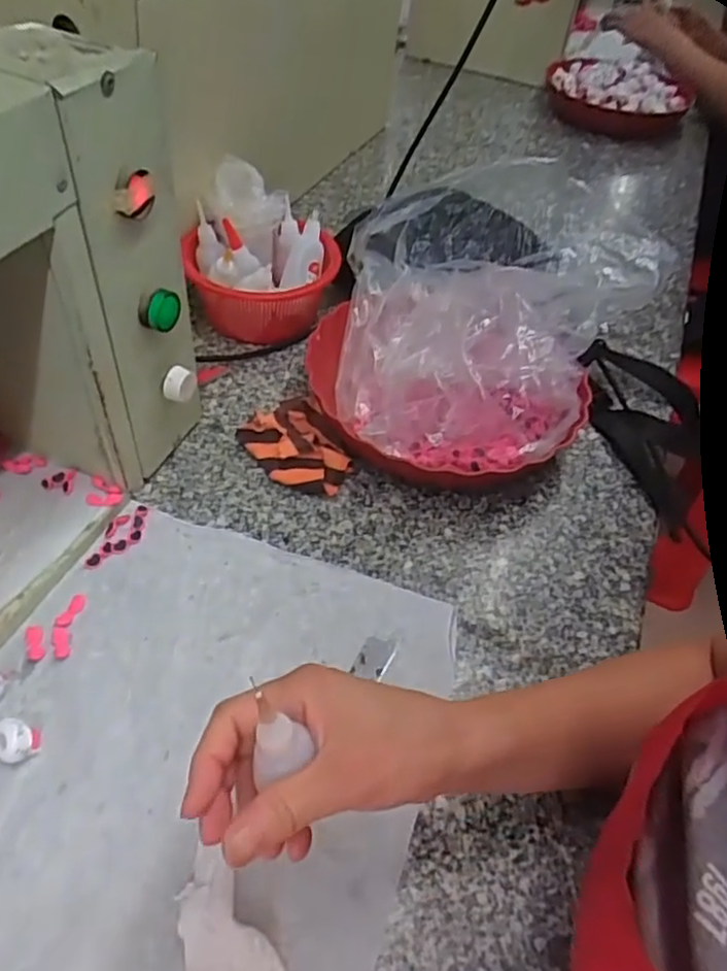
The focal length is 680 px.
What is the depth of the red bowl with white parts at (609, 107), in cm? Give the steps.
Edges: (546, 75), (688, 108)
Physical size ≈ 25.2 cm
Apparent size = √((688 − 546)² + (108 − 75)²) = 146 px
Distance from the camera = focal length × physical size ÷ apparent size = 680 × 25.2 ÷ 146 = 117.4 cm
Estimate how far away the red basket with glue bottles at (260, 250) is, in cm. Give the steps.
Edges: (285, 193), (220, 334)
Physical size ≈ 15.1 cm
Apparent size = √((285 − 220)² + (334 − 193)²) = 155 px
Distance from the camera = focal length × physical size ÷ apparent size = 680 × 15.1 ÷ 155 = 66.2 cm
